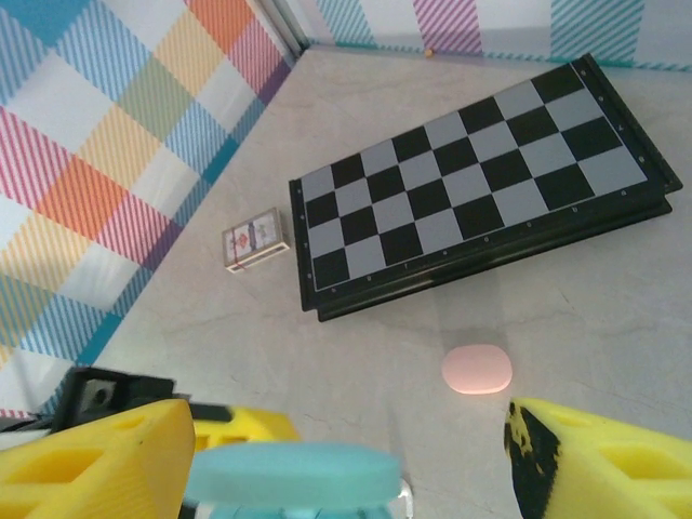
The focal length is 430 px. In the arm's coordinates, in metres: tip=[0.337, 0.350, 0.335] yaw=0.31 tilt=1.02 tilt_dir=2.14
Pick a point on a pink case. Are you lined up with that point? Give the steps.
Pink case: at (476, 369)
Going straight down, the gripper lands at: (493, 476)
Error right in the image ≈ 0.001 m
Error up in the image ≈ 0.083 m
Image right, in the arm's axes = (cos(yaw), sin(yaw)) = (cos(0.31), sin(0.31)) = (0.952, 0.305)
Image up, in the arm's axes = (-sin(yaw), cos(yaw)) = (-0.305, 0.952)
Move = error right · image right + error up · image up = 0.001 · (0.952, 0.305) + 0.083 · (-0.305, 0.952) = (-0.024, 0.079) m
Target = tip + move = (0.337, 0.350) + (-0.024, 0.079) = (0.313, 0.429) m
Distance to move = √((-0.024)² + 0.079²) = 0.083 m
Lined up (within 0.02 m)? 0.083 ≥ 0.02, so no
